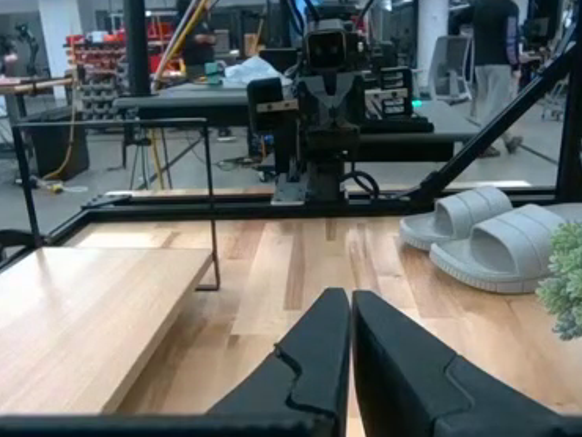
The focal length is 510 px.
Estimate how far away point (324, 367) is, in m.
0.069
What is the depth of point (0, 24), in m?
3.294
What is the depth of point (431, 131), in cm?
75.8
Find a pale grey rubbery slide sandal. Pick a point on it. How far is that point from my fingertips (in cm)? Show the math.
Where the fingertips would meet: pixel (350, 310), depth ≈ 11.0 cm
Pale grey rubbery slide sandal: pixel (467, 208), depth ≈ 51.2 cm
Forward = object depth - fingertip depth = 51.2 - 11.0 = 40.2 cm
Right of the fingertips ≈ 15.5 cm
Down from the fingertips ≈ -3.3 cm
Distance = √(forward² + right² + down²) = √(40.2² + 15.5² + (-3.3)²) = 43.2 cm
